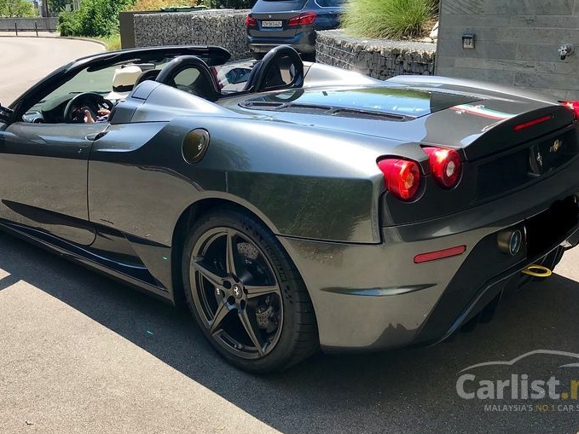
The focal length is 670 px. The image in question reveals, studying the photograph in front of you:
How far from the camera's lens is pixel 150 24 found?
2025 centimetres

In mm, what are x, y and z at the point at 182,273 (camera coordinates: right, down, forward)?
(-509, 268, 3204)

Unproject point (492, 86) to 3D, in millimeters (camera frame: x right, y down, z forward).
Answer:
(1139, -733, 3831)

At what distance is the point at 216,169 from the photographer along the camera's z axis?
2886mm

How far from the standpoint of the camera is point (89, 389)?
116 inches

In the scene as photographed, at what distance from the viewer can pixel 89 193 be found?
11.7 feet

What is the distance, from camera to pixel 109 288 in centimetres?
399

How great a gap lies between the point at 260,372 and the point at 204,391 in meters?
0.26

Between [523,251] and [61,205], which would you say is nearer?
[523,251]

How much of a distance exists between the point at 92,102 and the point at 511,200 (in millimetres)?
2776

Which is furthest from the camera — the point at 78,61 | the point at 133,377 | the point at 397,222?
the point at 78,61

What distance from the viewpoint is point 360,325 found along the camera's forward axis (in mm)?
2604

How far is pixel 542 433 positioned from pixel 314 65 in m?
2.55

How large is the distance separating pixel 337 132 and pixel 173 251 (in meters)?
1.03

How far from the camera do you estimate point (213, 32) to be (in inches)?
717

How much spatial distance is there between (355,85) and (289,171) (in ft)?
4.73

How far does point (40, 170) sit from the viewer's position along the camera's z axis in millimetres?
3878

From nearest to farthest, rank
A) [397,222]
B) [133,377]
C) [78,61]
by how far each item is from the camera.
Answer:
[397,222], [133,377], [78,61]

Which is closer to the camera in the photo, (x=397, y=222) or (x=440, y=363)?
(x=397, y=222)

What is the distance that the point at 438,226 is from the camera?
251cm

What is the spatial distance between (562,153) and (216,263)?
169cm

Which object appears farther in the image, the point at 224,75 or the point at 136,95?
the point at 224,75

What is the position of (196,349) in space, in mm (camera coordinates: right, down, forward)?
(-454, 646, 3289)
